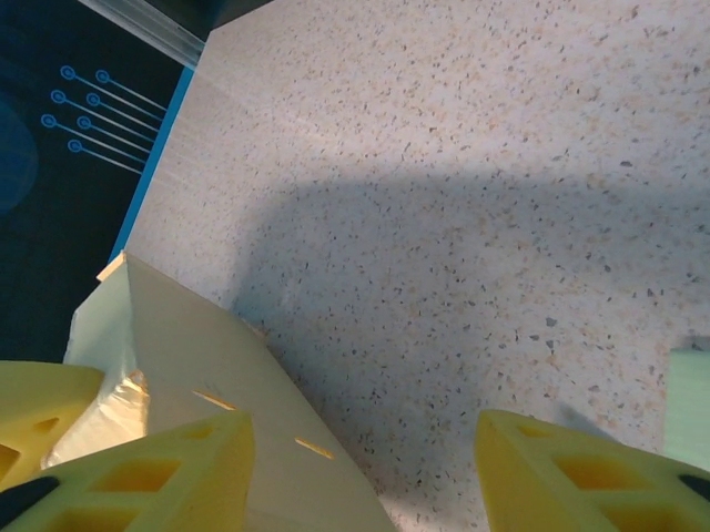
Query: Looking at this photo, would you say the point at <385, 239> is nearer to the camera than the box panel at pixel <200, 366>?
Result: no
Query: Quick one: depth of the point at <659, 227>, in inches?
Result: The point at <659, 227> sits 6.2 in from the camera.
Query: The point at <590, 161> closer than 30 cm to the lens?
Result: yes
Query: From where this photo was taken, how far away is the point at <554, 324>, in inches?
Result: In this image, the depth of the point at <554, 324> is roughly 6.8 in.
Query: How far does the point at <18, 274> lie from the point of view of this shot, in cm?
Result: From the viewpoint of this photo, the point at <18, 274> is 62.5 cm away.
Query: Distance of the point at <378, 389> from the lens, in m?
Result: In this image, the depth of the point at <378, 389> is roughly 0.227 m.
